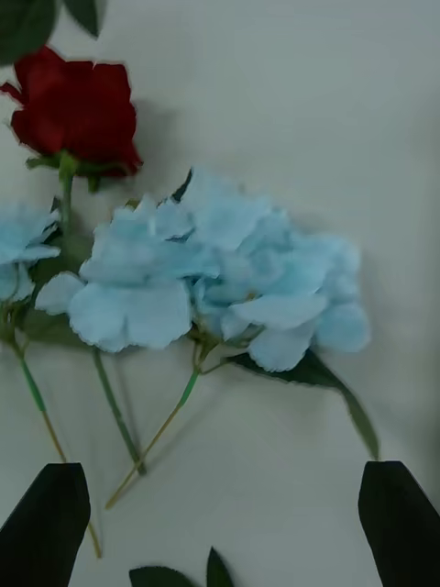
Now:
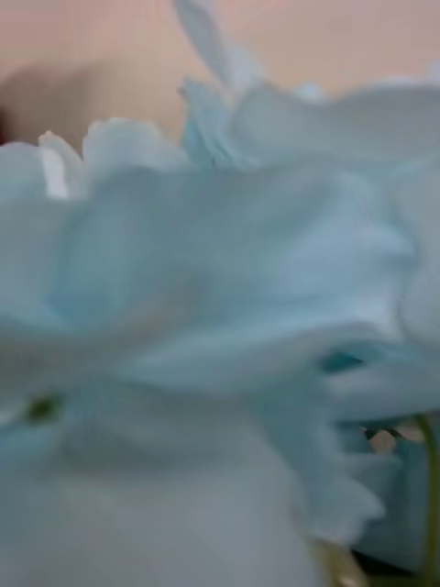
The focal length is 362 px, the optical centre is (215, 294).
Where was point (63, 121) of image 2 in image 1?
[159, 139]
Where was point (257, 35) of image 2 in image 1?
[250, 132]
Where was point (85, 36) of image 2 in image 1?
[178, 103]
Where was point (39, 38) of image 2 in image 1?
[156, 95]
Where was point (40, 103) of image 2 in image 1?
[149, 126]
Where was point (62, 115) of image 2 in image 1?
[159, 136]
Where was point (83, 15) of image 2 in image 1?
[179, 92]
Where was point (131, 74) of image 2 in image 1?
[194, 129]
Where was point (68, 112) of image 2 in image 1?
[162, 136]
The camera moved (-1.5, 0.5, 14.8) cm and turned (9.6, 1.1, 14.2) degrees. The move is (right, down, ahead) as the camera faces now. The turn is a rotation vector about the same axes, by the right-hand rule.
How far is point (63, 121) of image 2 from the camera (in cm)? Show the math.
Match in image 1: (159, 139)
Lens distortion: small
With the camera's turn undone = (159, 139) rotated by (-9.6, -1.1, -14.2) degrees = (128, 224)
Parallax in y = 224 - 121 = 103 px
Pixels from centre = 224 - 294 = -70 px
Depth = (focal length * move down - pixels from centre * move ahead) / parallax = (362 * 0.5 - (-70) * 14.8) / 103 = (181 - (-1036)) / 103 = 1217 / 103 = 11.8 cm
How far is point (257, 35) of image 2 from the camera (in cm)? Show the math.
Match in image 1: (250, 132)
Lens distortion: too large to triangulate
Depth by eye ~ 9.8 cm
